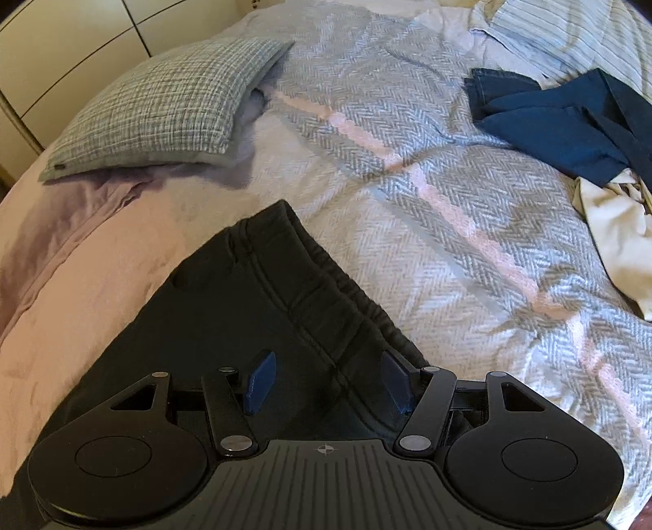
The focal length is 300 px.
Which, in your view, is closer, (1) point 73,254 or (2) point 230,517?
(2) point 230,517

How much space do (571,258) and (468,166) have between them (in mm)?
161

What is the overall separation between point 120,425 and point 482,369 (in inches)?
9.04

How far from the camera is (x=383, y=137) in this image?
346 mm

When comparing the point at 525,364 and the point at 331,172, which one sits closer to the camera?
the point at 525,364

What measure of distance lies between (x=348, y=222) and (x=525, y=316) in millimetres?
188

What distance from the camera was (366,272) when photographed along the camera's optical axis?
262 mm

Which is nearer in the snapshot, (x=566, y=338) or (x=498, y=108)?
(x=566, y=338)

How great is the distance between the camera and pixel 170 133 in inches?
12.59

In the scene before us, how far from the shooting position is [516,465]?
1.74 inches

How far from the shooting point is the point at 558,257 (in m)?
0.237

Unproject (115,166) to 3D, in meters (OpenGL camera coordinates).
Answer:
(-0.335, 0.181, -0.366)

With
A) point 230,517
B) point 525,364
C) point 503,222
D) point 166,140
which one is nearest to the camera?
point 230,517

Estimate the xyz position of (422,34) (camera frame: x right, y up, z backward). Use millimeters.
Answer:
(166, 438, -386)

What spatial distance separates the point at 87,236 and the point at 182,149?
0.778 ft

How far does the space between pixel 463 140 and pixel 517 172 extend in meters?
0.087

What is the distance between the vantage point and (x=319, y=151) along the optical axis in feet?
1.175

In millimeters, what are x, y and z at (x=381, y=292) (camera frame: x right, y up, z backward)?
(43, -8, -251)

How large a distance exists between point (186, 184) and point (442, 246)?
33.7cm

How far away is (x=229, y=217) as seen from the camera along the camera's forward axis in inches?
13.36

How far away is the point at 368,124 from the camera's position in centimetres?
35.9

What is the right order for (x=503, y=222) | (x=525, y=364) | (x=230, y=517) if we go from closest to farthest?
(x=230, y=517)
(x=525, y=364)
(x=503, y=222)

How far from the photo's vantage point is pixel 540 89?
0.319 metres
